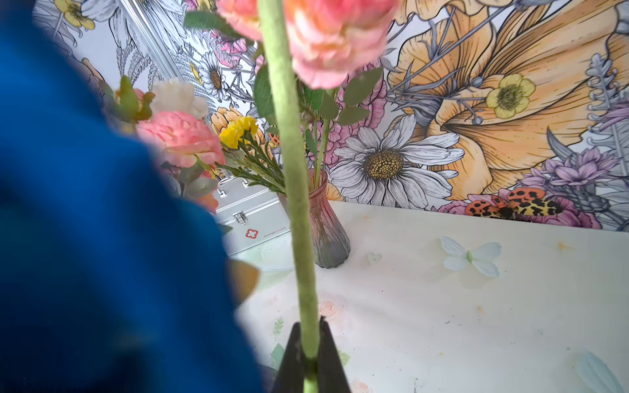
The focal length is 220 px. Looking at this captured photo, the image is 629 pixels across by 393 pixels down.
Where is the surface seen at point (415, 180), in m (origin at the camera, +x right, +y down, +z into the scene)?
(0.267, -0.057, 0.550)

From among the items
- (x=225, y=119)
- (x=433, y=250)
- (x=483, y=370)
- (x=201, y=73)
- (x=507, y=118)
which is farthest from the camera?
(x=225, y=119)

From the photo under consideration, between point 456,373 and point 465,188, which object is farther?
point 465,188

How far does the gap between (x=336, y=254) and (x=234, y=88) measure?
1.798 feet

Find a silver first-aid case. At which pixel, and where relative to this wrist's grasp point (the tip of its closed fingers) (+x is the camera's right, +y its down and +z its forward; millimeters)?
[251,218], offset (-172, -14, 563)

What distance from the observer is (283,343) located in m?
0.445

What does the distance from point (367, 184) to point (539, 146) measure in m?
0.345

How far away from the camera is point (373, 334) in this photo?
401 mm

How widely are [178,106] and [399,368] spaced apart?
47.2cm

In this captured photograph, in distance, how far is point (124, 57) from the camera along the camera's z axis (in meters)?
0.667

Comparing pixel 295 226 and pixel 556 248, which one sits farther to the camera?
pixel 556 248

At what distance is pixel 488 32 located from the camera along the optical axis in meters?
0.332

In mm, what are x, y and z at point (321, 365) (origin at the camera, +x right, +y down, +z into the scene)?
(4, 47, 69)

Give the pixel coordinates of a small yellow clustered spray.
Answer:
(238, 131)

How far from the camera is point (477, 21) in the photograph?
1.087 ft

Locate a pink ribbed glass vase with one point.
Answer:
[329, 224]

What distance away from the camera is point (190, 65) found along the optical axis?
2.309ft

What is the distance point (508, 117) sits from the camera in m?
0.382

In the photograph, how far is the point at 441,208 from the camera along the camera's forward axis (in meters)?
0.563

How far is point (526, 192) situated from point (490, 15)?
0.314m
